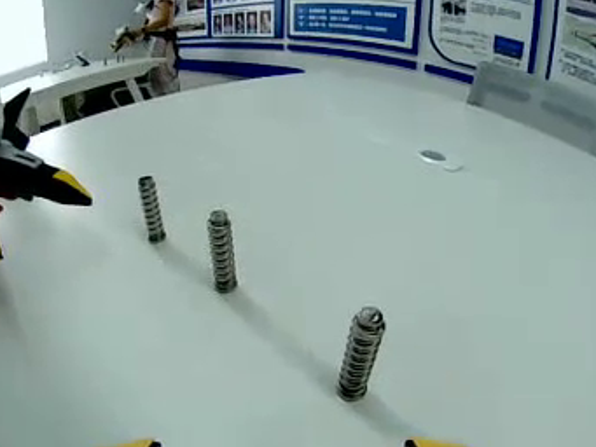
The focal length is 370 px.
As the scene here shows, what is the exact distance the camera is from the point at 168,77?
2444mm

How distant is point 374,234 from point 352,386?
169 millimetres

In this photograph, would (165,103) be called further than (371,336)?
Yes

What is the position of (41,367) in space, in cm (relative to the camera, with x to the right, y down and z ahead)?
(-16.2, 8.6, 17.7)

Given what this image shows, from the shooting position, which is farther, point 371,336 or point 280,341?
point 280,341

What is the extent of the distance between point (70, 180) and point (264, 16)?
3.18 m

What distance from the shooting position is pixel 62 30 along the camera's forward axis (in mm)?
3257

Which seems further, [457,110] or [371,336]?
[457,110]

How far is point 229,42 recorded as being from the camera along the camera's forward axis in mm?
3362

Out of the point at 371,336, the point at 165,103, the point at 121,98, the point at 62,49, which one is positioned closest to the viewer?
the point at 371,336

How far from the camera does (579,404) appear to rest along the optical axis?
0.534ft

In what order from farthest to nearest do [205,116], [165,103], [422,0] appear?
[422,0]
[165,103]
[205,116]

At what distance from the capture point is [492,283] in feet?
0.87

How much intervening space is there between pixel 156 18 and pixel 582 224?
2612 mm

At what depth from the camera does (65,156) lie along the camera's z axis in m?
0.51

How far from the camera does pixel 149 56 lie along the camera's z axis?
7.644 feet

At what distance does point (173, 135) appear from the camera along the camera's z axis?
562mm

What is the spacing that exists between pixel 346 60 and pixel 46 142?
2.35 metres

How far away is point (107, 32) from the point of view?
12.005ft

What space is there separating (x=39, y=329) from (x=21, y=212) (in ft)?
0.76

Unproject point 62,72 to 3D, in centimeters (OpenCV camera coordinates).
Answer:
(-192.9, -134.0, 244.1)

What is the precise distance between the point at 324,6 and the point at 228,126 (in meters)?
2.40

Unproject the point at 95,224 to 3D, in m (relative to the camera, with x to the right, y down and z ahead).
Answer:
(-0.199, -0.004, 0.325)
